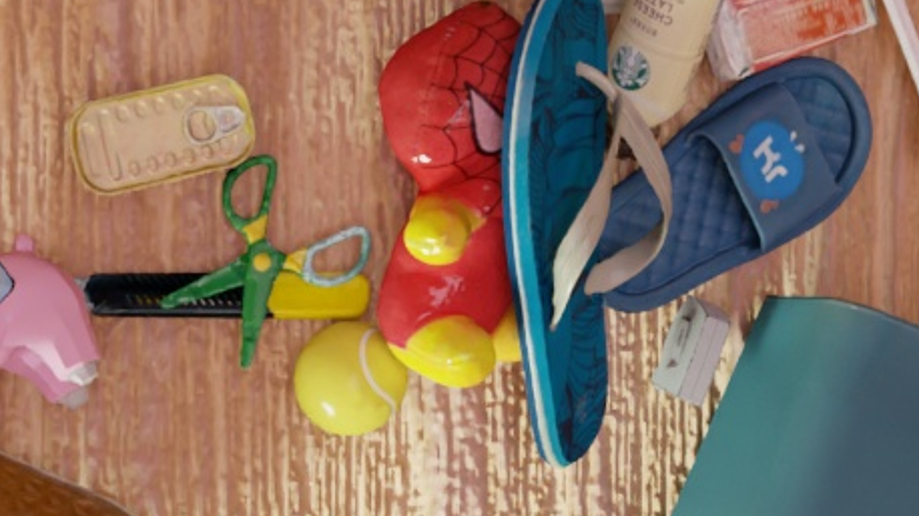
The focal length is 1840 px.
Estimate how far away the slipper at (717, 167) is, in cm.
113.7
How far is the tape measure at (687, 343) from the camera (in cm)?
112.5
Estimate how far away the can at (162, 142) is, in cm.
104.3
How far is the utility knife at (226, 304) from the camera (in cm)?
106.9
